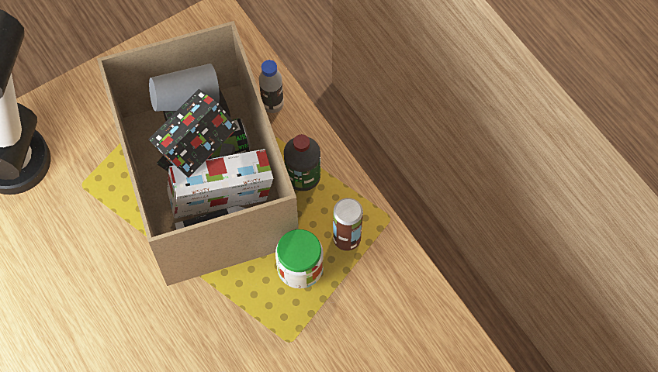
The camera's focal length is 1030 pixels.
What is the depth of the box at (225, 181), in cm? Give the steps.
Actual size ≈ 19.2 cm
Edge pixels: (167, 193), (272, 172)
Size in pixels = √((272 − 167)² + (193 − 172)²) = 107 px
Distance from the camera = focal length × actual size ÷ size in pixels = 1030 × 19.2 ÷ 107 = 184.8 cm
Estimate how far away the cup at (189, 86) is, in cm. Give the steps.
Actual size ≈ 12.3 cm
Edge pixels: (149, 94), (217, 82)
Size in pixels = √((217 − 149)² + (94 − 82)²) = 69 px
Distance from the camera = focal length × actual size ÷ size in pixels = 1030 × 12.3 ÷ 69 = 183.6 cm
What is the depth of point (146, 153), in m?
2.033
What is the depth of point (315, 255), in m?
1.842
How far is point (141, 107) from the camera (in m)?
2.054
